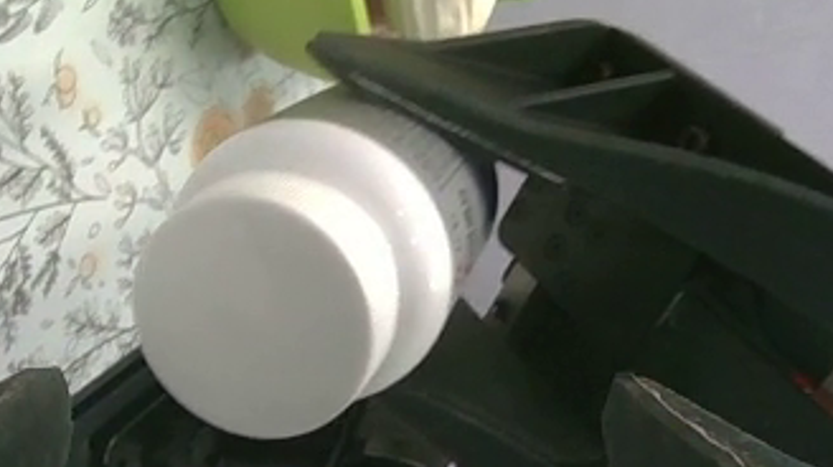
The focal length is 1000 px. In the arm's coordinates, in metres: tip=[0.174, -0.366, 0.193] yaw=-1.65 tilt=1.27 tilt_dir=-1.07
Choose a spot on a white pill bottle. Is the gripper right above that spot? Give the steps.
White pill bottle: pixel (306, 265)
Going straight down, the gripper lands at: (316, 397)
Error right in the image ≈ -0.003 m
Error up in the image ≈ 0.022 m
Image right, in the arm's axes = (cos(yaw), sin(yaw)) = (cos(-1.65), sin(-1.65)) = (-0.079, -0.997)
Image up, in the arm's axes = (-sin(yaw), cos(yaw)) = (0.997, -0.079)
Move = error right × image right + error up × image up = -0.003 × (-0.079, -0.997) + 0.022 × (0.997, -0.079) = (0.022, 0.001) m
Goal = tip + move = (0.174, -0.366) + (0.022, 0.001) = (0.196, -0.365) m
Length of the move = √(0.022² + 0.001²) = 0.022 m
Lined up (within 0.02 m)? 0.022 ≥ 0.02, so no
